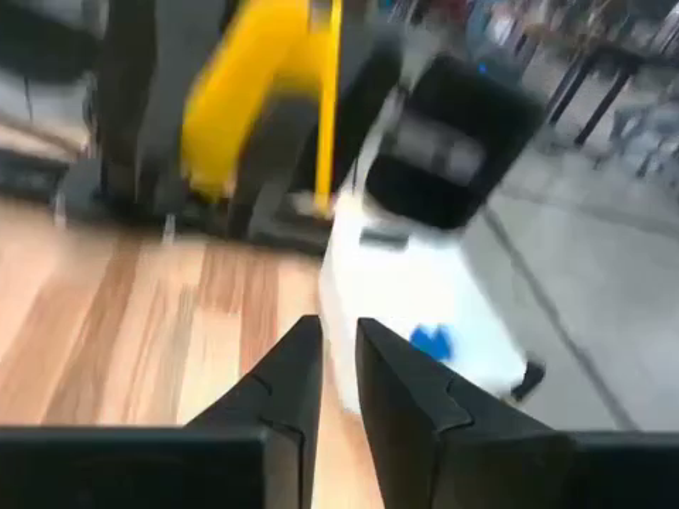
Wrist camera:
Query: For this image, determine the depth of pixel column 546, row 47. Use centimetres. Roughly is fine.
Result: roughly 441 cm
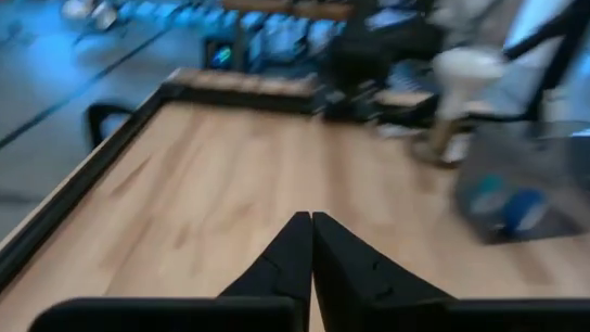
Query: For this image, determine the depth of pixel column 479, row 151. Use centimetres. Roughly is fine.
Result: roughly 45 cm
